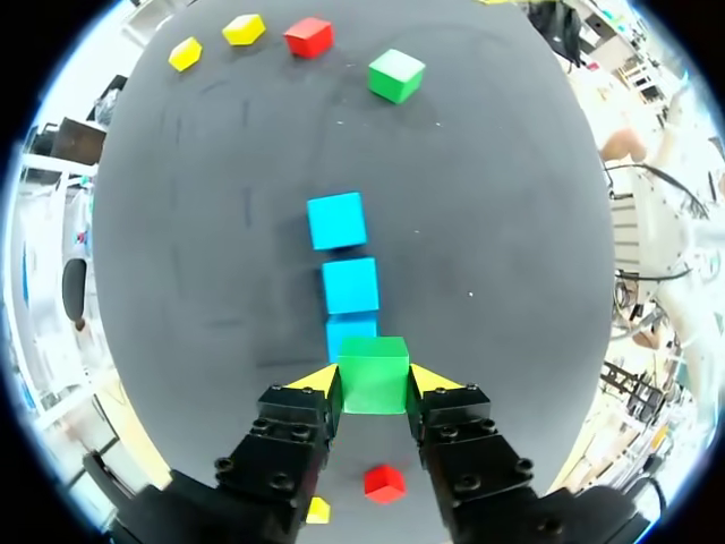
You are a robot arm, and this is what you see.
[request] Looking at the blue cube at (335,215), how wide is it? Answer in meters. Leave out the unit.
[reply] 0.032
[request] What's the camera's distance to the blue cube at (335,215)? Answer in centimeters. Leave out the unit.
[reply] 13.1
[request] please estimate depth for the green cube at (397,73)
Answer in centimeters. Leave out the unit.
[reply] 12.1
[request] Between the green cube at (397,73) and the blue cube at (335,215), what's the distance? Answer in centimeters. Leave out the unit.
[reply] 11.4
